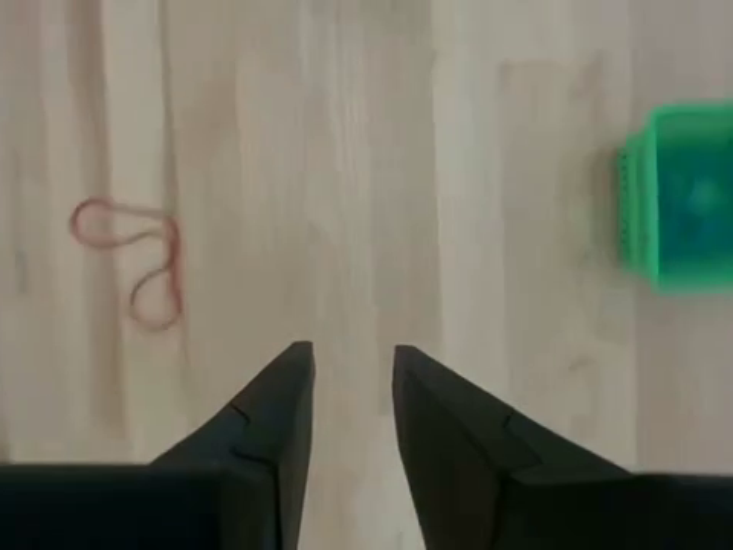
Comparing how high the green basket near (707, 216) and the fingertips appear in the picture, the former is higher.
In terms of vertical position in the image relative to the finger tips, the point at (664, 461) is further down.
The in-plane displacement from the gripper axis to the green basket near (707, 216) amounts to 0.266 m to the right and 0.024 m down.
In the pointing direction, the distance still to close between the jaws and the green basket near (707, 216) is 0.242 m.
